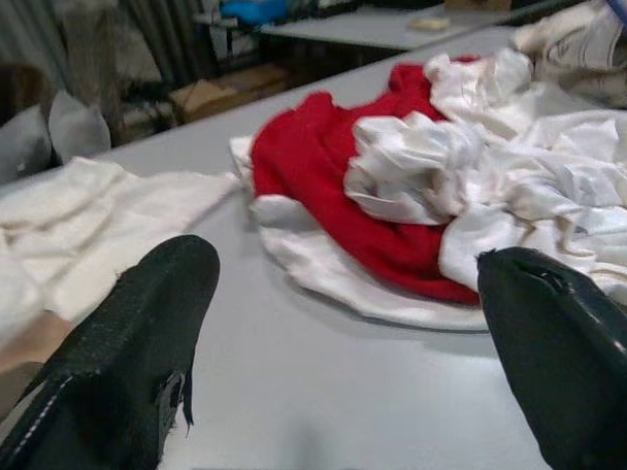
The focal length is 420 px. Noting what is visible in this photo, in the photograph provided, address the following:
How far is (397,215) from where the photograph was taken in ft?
1.02

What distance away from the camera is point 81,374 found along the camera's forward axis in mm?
56

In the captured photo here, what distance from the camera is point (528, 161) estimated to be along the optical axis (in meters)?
0.32

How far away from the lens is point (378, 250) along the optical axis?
30.4 cm

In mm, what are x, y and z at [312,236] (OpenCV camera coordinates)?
(0, 1, 347)

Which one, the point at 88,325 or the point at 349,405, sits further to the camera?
the point at 349,405

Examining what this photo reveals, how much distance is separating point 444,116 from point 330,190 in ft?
0.89

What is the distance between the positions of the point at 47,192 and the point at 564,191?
0.54 m

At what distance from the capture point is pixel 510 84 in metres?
0.54

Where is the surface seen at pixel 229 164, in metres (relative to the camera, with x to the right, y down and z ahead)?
(-0.106, -0.090, 0.533)

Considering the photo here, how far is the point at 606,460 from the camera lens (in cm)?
6.3

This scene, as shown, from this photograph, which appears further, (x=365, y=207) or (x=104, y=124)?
(x=104, y=124)

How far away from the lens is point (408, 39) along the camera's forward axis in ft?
2.98

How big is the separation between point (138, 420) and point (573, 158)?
14.93 inches

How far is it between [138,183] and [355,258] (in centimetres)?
31.4

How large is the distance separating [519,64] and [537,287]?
22.38 inches

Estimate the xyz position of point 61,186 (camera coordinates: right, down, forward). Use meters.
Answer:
(-0.312, -0.061, 0.516)

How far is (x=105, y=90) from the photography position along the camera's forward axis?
116.0 cm

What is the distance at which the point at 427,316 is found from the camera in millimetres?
276

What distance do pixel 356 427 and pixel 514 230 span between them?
0.546 ft

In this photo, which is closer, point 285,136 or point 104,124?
point 285,136

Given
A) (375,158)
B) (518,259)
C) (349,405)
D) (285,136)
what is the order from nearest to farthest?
(518,259) < (349,405) < (375,158) < (285,136)

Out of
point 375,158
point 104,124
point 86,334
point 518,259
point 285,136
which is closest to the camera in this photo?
point 86,334
